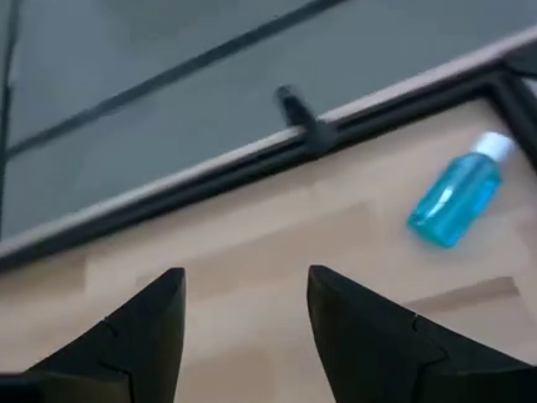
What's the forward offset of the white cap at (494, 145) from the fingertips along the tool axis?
20.2 centimeters
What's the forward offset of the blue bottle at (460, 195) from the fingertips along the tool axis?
18.3 centimeters
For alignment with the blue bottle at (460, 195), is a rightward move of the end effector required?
yes
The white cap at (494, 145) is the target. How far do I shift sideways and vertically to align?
right: 19.5 centimeters, up: 0.3 centimeters
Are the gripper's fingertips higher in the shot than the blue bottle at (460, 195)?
no
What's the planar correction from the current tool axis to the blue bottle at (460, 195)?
right: 16.6 centimeters, down: 3.0 centimeters
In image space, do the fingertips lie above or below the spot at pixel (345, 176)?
below
